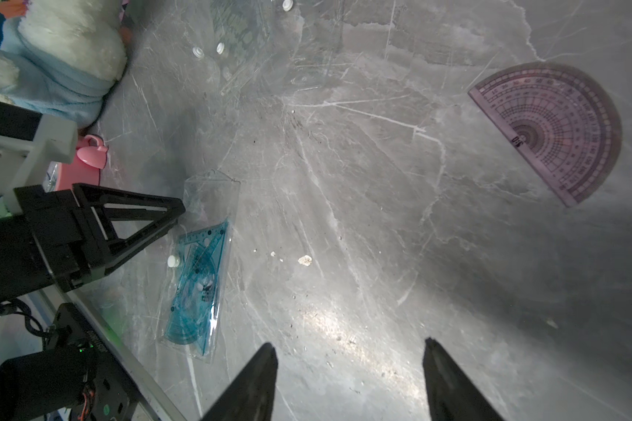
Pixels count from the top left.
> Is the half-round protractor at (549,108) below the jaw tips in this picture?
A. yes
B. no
B.
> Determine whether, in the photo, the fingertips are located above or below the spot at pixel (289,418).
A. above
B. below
A.
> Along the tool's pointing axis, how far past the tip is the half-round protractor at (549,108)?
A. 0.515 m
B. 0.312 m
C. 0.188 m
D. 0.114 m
D.
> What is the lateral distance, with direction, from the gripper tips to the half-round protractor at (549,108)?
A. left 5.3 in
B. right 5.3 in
B.
